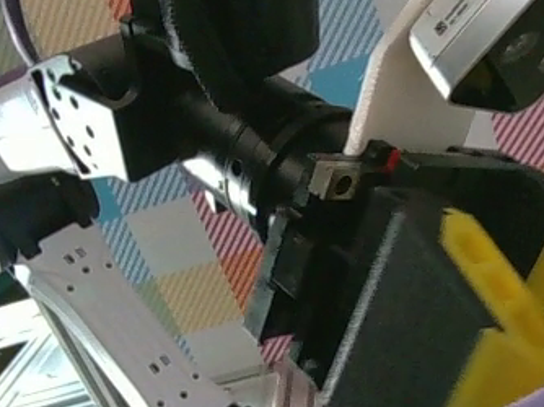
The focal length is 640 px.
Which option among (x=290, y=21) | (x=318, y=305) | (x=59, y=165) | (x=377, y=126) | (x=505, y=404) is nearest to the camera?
(x=505, y=404)

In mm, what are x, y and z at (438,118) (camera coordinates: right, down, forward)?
(54, -27, 205)

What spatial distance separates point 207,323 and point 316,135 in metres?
0.616

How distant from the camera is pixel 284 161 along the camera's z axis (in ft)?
0.724

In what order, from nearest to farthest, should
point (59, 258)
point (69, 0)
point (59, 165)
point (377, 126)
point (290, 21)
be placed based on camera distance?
1. point (377, 126)
2. point (290, 21)
3. point (59, 165)
4. point (59, 258)
5. point (69, 0)

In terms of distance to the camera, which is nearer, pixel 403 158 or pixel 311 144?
pixel 403 158

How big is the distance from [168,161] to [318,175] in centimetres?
12.3

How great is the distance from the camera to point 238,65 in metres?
0.223

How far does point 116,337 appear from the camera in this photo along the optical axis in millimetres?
475

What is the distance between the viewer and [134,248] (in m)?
0.781

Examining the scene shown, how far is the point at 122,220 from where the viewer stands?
2.528 feet

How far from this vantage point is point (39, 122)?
335 mm

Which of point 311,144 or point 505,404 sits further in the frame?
point 311,144

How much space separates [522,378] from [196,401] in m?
0.379

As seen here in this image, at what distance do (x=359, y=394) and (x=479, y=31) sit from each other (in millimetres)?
96

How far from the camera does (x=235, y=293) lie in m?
0.788

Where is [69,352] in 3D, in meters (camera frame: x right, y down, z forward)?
(-0.254, 0.188, 0.806)

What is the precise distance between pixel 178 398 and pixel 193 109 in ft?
0.917

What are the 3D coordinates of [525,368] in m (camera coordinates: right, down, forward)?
(0.052, 0.034, 0.127)

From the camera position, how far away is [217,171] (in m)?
0.245

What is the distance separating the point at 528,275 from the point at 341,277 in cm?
6.6

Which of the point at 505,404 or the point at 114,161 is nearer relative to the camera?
the point at 505,404

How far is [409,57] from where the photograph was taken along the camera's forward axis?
0.631 ft
